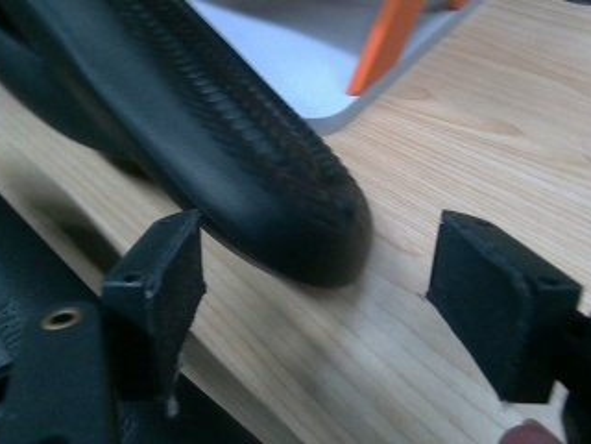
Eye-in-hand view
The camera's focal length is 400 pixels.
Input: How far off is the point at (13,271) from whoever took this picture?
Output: Around 10.6 cm
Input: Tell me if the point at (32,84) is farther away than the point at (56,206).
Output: No
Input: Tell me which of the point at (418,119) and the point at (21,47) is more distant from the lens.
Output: The point at (418,119)
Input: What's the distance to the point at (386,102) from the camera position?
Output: Around 22.5 cm
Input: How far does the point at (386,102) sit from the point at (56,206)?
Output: Around 18.2 cm
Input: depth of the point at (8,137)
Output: Around 22.6 cm
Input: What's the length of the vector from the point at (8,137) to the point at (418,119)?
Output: Around 23.3 cm
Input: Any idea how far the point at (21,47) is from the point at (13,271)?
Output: Around 10.8 cm
